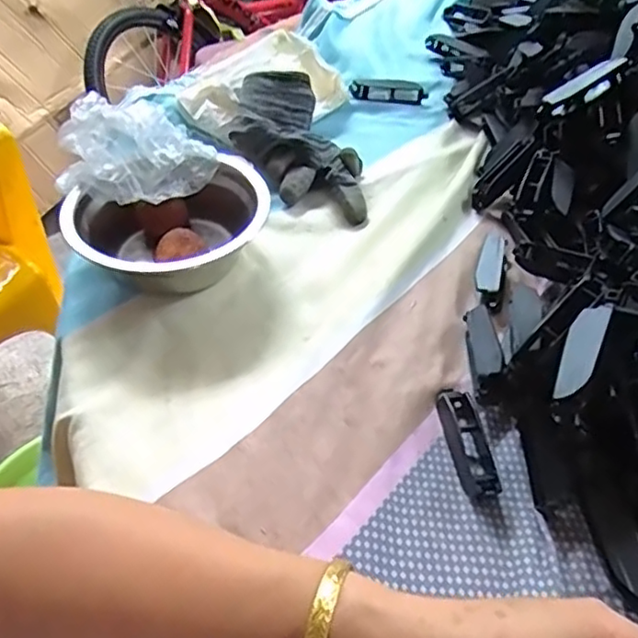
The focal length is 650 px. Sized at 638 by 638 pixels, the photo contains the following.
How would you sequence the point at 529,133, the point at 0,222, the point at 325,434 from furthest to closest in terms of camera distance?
1. the point at 0,222
2. the point at 529,133
3. the point at 325,434

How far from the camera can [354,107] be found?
0.646 m

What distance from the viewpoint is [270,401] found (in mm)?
384

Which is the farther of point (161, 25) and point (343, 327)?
point (161, 25)

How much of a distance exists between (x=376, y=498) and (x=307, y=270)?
18.6cm

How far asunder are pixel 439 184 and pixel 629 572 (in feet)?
1.094

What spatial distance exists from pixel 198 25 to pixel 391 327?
6.699 feet

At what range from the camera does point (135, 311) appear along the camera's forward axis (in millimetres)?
438

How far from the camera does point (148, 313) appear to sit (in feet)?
1.437

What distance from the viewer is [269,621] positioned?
0.244 m

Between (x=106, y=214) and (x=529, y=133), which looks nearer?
(x=106, y=214)

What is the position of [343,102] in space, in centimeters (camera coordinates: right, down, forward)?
(2.3, -20.8, 62.5)

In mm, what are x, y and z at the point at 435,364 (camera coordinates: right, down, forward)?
(73, 29, 408)

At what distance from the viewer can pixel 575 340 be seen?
0.344 meters

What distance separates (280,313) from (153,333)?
0.278 ft

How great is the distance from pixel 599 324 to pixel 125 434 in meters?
0.268

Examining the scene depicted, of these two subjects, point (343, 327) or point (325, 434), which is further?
point (343, 327)

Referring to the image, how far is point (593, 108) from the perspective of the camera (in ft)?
1.767

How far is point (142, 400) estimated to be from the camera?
388mm

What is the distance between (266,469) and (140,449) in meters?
0.073

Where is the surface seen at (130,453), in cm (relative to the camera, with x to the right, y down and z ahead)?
(-10.4, 7.4, 35.9)

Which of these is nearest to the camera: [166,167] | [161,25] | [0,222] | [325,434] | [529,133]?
[325,434]

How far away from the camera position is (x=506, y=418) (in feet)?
1.264
